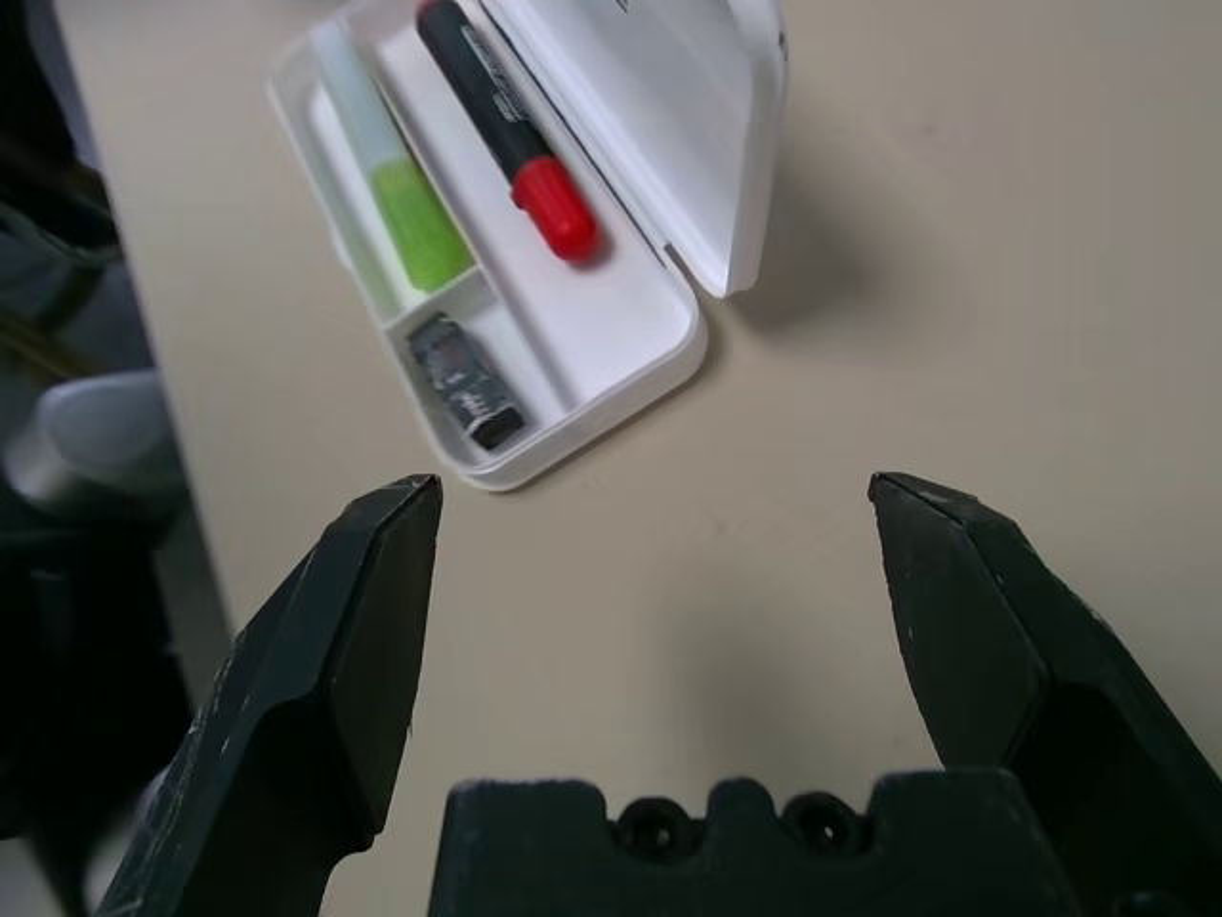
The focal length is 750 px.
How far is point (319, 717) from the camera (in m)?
0.079
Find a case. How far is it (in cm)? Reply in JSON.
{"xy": [655, 96], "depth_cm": 19.2}
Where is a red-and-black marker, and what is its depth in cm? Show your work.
Pixel: (545, 191)
Edges: (486, 141), (528, 115)
Span in pixels = sqrt((528 - 486)^2 + (141 - 115)^2) = 49 px
Real span: about 1.6 cm
Depth = focal length * real span / span in pixels = 750 * 1.6 / 49 = 24.5 cm
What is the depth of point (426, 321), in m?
0.232
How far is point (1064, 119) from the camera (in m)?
0.204
